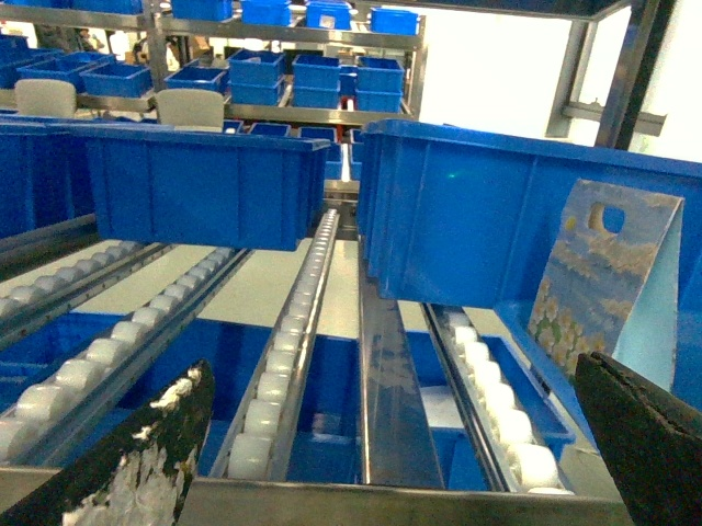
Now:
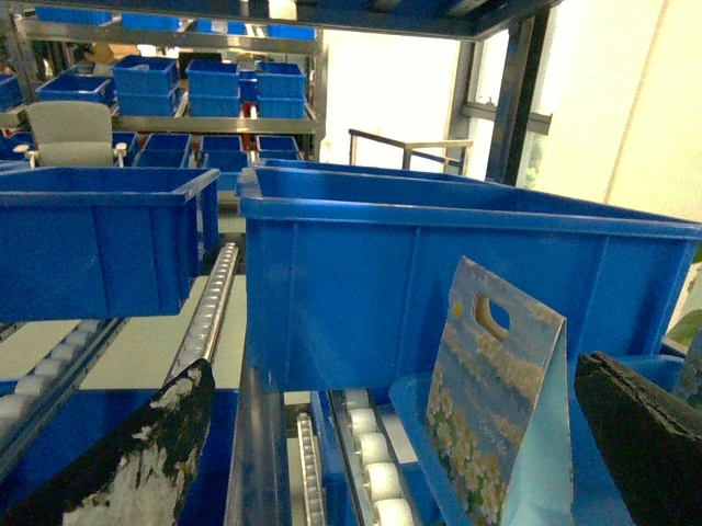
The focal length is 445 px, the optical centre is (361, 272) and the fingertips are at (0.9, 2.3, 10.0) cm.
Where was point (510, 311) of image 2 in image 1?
[626, 208]
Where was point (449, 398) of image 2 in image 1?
[554, 303]
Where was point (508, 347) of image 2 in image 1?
[621, 238]
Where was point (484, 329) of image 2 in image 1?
[597, 232]
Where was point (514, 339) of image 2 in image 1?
[629, 229]
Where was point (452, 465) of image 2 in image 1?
[553, 360]
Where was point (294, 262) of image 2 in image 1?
[423, 180]
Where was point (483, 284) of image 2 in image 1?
[599, 194]
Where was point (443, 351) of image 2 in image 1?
[552, 265]
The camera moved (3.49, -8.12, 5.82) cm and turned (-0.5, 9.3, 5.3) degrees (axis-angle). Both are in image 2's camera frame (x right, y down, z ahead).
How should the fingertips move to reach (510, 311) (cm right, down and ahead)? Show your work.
In image 1: (626, 208)
Lens distortion: small
Without the rotation = (626, 208) rotated by (0.5, -9.3, -5.3) degrees = (530, 190)
Shift in y = 190 - 311 = -121 px
Pixels from centre = 190 - 272 = -82 px
Depth = (focal length * move down - pixels from centre * move ahead) / shift = (445 * (-8.12) - (-82) * 5.82) / (-121) = (-3613.4 - (-477.24)) / (-121) = -3136.16 / (-121) = 25.9 cm
Right of the camera = (x - centre x) * depth / focal length = (510 - 361) * 25.9 / 445 = 8.7 cm
Down from the camera = (y - centre y) * depth / focal length = (311 - 272) * 25.9 / 445 = 2.3 cm
From the fingertips = (right, down, depth) - fingertips = (8.7, 2.3, 25.9) - (0.9, 2.3, 10.0) = (7.8, 0.0, 15.9) cm
Between the fingers? no
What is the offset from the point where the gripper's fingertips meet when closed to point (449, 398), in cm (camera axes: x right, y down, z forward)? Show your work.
In image 1: (554, 303)
Lens distortion: small
Without the rotation = (554, 303) rotated by (0.5, -9.3, -5.3) degrees = (475, 284)
Shift in y = 284 - 398 = -114 px
Pixels from centre = 284 - 272 = 12 px
Depth = (focal length * move down - pixels from centre * move ahead) / shift = (445 * (-8.12) - 12 * 5.82) / (-114) = (-3613.4 - 69.84) / (-114) = -3683.24 / (-114) = 32.3 cm
Right of the camera: about 6.4 cm
Down from the camera: about 9.3 cm
From the fingertips = (right, down, depth) - fingertips = (6.4, 9.3, 32.3) - (0.9, 2.3, 10.0) = (5.5, 7.0, 22.3) cm
Between the fingers? no
